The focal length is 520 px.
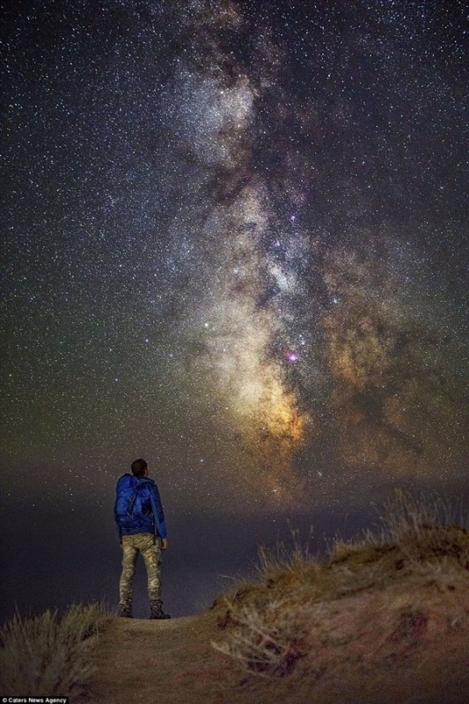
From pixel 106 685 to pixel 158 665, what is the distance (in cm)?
65

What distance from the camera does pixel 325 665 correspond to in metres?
4.86

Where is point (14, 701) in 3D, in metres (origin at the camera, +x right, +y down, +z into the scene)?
(-2.01, 3.19, 4.76)

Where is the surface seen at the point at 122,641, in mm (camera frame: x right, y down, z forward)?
(-1471, 3805, 6871)

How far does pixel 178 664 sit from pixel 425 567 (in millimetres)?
2929

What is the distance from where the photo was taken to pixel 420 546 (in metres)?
5.63

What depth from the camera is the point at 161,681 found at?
5.50 meters

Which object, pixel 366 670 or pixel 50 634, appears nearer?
pixel 366 670

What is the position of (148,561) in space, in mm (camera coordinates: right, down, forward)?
(-1442, 3494, 8727)

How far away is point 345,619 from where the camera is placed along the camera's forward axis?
5254 mm

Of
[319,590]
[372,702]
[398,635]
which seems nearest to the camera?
[372,702]

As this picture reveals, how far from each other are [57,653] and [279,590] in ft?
8.69

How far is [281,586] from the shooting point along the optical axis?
6.64 metres

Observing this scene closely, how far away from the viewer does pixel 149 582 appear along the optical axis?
8.53 m

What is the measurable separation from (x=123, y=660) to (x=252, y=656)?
5.70ft

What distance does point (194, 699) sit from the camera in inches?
198

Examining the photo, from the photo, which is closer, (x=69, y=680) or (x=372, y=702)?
(x=372, y=702)

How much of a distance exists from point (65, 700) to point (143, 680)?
961mm

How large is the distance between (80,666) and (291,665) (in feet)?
7.62

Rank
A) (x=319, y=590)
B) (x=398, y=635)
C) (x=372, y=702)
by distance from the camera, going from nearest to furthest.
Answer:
(x=372, y=702)
(x=398, y=635)
(x=319, y=590)

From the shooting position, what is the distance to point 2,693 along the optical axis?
496 cm

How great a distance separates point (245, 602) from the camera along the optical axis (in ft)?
22.4

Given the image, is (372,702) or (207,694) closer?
(372,702)
